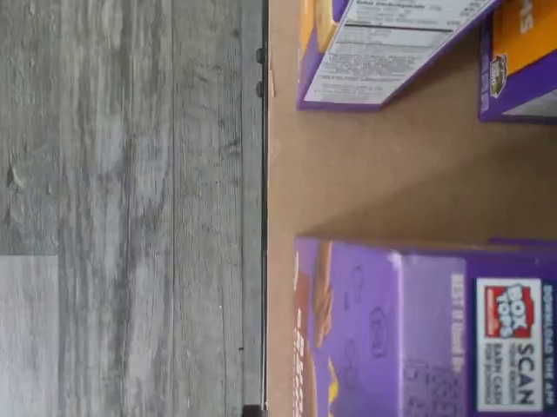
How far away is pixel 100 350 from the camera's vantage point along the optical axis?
1.171 ft

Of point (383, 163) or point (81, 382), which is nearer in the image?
point (383, 163)

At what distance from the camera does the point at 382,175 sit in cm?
30.3

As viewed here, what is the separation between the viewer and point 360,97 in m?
0.270

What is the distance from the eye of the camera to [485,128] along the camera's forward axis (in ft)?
1.003

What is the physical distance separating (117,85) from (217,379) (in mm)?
213

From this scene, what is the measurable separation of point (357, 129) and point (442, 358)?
21.8 centimetres

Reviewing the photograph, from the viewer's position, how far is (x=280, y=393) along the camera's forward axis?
29.7 cm

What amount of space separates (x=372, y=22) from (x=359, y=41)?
1.8 centimetres

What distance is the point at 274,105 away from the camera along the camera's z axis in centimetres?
30.0

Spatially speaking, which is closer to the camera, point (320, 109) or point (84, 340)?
point (320, 109)

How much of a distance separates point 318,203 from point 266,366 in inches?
3.85

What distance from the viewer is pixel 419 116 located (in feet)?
0.997

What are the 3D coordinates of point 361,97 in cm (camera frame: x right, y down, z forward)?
(3.9, -6.2, 27.0)

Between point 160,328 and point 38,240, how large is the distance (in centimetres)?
10.1

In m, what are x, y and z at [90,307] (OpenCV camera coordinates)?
(-0.132, 0.061, 0.357)

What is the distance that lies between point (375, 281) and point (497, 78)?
0.210m

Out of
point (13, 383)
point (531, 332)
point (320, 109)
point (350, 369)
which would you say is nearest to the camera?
point (531, 332)

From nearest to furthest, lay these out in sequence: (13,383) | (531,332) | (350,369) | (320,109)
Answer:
(531,332) → (350,369) → (320,109) → (13,383)

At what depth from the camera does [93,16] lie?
36.0 cm

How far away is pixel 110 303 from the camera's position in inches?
14.10

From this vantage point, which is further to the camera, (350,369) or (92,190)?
(92,190)

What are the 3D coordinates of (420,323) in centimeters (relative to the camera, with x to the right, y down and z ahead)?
(2.5, 2.0, 9.9)
